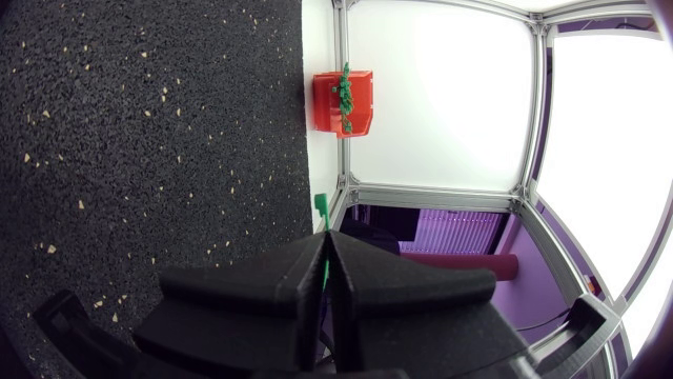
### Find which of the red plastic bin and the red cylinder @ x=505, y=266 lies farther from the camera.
The red cylinder

